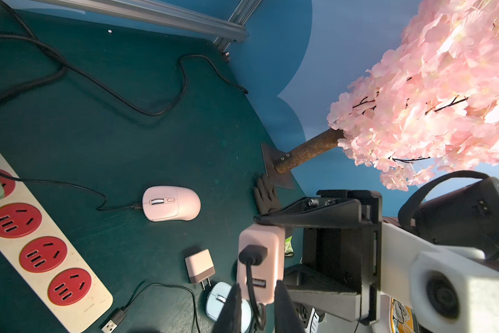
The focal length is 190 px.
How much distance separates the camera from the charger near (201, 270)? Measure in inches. Roughly 13.4 in.
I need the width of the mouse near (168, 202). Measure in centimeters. Roughly 5.5 cm.
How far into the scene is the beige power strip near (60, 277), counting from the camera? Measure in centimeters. Roughly 21.7 cm.
